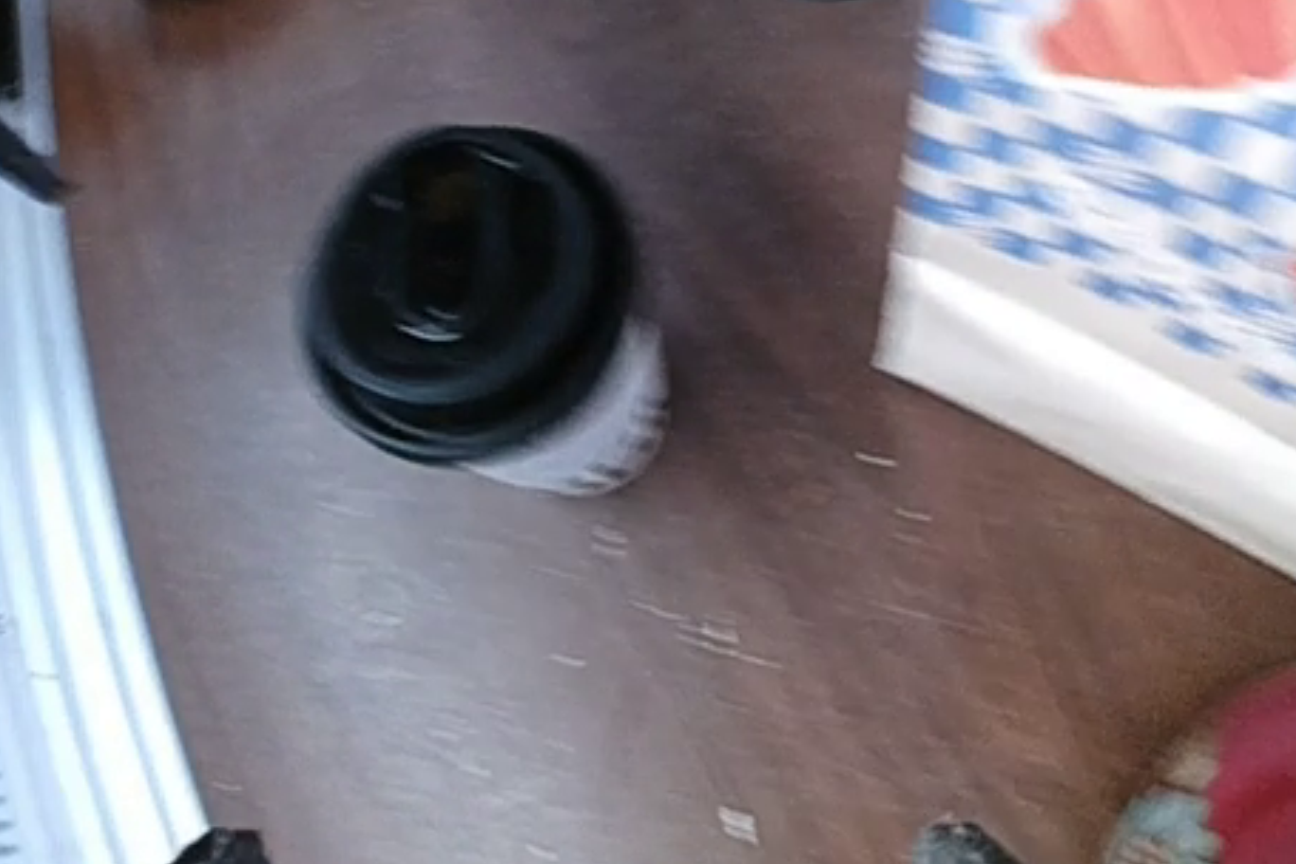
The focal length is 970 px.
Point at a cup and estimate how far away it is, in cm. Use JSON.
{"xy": [481, 339], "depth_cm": 21.6}
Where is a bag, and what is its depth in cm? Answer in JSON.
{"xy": [1180, 243], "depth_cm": 16.6}
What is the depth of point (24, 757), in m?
0.340
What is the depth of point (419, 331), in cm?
22.0
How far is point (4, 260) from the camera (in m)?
0.433
